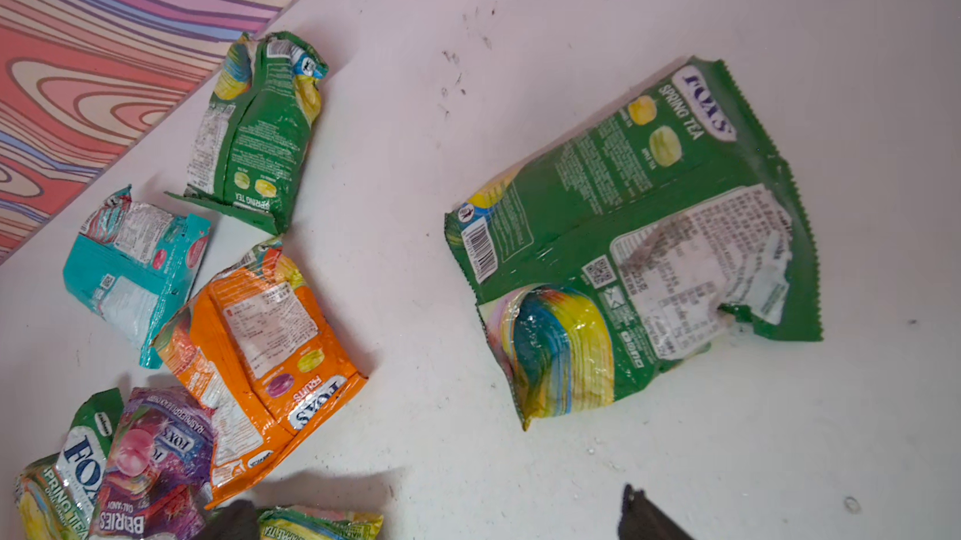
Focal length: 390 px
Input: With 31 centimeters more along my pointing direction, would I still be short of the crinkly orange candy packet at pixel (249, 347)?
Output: no
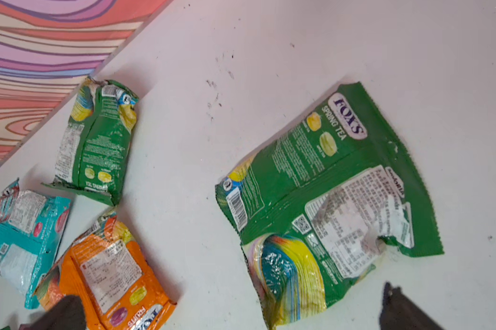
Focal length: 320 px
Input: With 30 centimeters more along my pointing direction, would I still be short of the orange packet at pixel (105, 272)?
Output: no
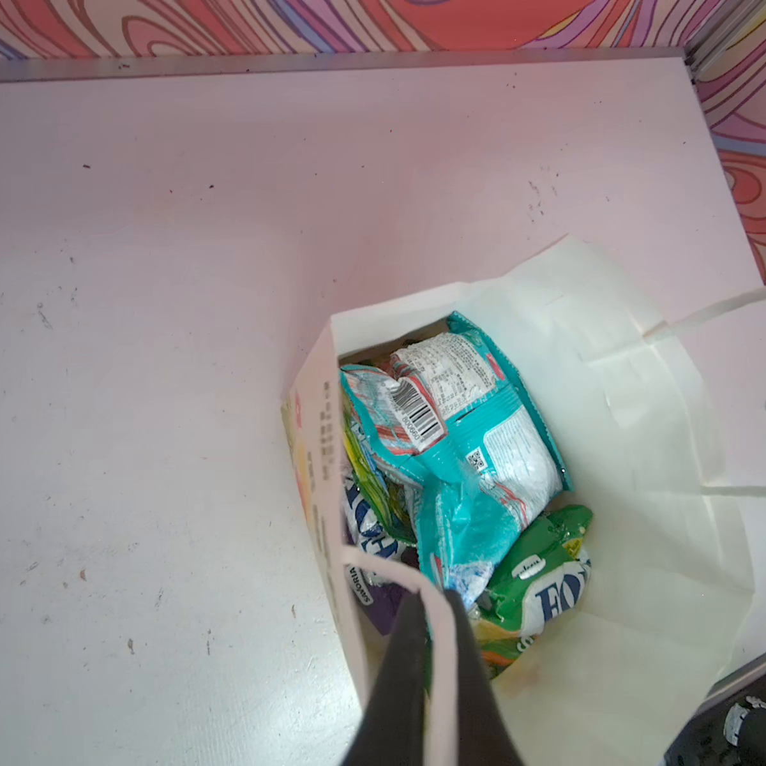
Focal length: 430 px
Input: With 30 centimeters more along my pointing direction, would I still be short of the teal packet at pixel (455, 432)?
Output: no
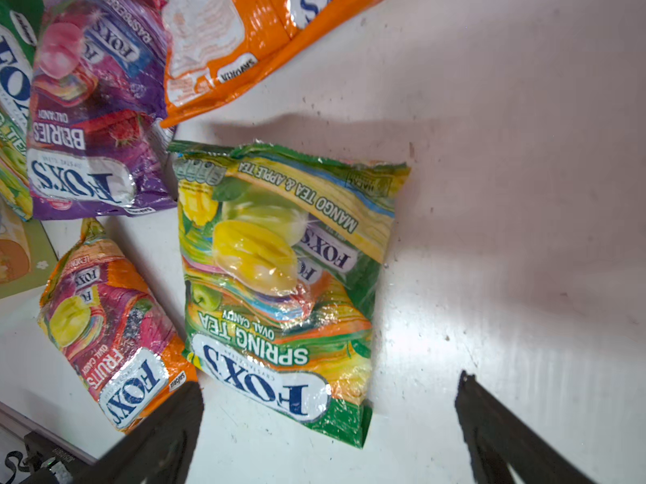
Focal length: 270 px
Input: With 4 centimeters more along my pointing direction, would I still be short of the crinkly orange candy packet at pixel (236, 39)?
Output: yes
